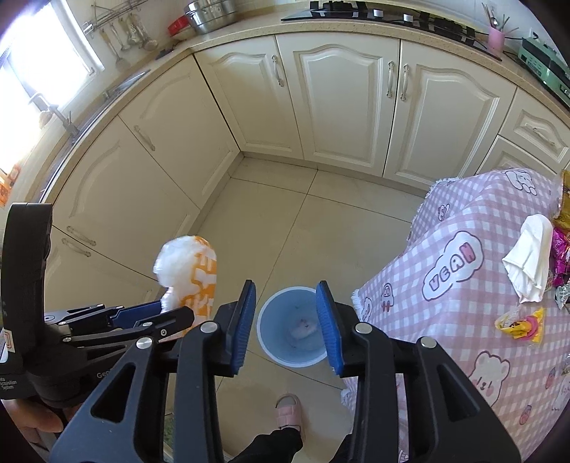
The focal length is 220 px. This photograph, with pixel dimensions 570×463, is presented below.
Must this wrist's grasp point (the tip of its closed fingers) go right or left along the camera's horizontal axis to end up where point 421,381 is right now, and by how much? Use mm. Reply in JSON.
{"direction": "right", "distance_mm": 43}

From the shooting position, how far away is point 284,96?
0.77 meters

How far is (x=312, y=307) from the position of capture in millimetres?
801

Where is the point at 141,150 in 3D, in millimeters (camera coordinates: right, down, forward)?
(-533, -301, 654)

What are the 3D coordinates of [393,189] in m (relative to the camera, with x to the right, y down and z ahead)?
(0.550, -0.213, 1.000)

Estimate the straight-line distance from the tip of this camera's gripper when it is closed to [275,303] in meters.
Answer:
0.58

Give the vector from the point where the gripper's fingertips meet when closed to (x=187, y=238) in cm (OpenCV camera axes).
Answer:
(-8.6, -3.0, 4.9)

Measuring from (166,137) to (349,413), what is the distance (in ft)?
4.33

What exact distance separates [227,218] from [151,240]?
0.43 meters

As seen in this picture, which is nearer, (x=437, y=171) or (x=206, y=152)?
(x=437, y=171)

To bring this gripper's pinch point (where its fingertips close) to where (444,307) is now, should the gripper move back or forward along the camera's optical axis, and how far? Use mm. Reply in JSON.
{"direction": "forward", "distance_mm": 36}

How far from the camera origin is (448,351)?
0.14 meters

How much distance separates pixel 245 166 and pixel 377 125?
0.81 m

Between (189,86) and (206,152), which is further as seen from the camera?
(206,152)

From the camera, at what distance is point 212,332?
0.236 feet

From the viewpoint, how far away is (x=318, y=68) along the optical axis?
1.941 feet

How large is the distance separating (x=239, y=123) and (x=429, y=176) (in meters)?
0.96

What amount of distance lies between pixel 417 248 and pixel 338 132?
2.391 ft

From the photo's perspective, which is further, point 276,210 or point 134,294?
point 276,210

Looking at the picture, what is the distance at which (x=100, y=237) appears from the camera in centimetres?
58.4

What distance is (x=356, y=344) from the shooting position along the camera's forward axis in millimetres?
71

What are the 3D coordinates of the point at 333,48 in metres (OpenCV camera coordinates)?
(0.153, -0.576, 0.500)

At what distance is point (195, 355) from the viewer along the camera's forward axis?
59 mm

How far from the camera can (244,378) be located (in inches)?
29.91

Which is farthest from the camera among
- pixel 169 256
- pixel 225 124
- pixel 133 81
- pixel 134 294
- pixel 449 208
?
pixel 225 124

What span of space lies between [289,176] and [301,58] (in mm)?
665

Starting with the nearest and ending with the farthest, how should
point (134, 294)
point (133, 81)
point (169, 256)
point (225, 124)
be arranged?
point (169, 256) → point (133, 81) → point (134, 294) → point (225, 124)
